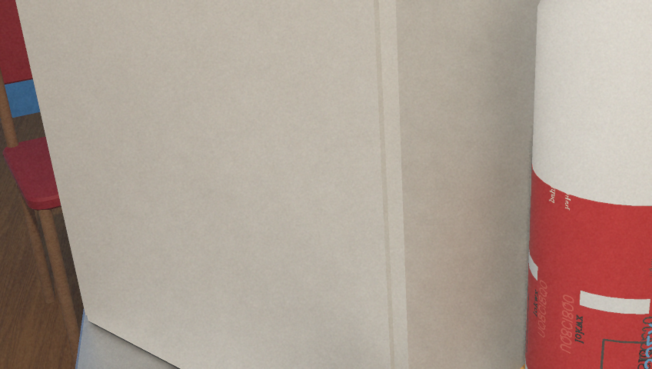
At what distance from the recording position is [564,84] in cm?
35.4

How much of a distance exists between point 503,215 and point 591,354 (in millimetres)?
87

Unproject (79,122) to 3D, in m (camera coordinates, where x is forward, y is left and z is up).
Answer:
(0.502, 0.151, 0.038)

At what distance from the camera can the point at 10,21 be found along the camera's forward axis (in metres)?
1.979

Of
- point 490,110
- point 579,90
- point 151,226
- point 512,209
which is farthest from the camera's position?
point 151,226

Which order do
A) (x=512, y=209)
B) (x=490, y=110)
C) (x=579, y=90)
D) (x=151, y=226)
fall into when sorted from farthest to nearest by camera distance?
(x=151, y=226)
(x=512, y=209)
(x=490, y=110)
(x=579, y=90)

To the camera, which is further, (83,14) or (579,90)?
(83,14)

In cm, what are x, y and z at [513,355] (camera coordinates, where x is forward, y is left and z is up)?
(49.2, -11.2, -10.3)

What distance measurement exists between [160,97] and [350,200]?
0.429 feet

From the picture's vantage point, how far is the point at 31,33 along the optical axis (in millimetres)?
501

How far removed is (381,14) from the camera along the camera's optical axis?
33.0cm

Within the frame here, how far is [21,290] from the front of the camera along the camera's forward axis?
7.626 ft

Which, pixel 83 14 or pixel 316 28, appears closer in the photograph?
pixel 316 28

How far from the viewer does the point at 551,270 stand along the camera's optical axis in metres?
0.394

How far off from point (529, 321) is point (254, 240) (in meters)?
0.150

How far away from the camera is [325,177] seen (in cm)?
38.0

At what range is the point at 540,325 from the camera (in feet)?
1.358

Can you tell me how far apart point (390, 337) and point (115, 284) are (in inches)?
9.05

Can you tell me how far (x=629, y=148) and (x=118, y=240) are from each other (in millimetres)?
318

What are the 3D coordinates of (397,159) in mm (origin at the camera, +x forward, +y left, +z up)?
(352, -31, 11)

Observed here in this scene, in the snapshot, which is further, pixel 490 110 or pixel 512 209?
pixel 512 209

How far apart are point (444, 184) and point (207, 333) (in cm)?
18.9

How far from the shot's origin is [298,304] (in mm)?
426
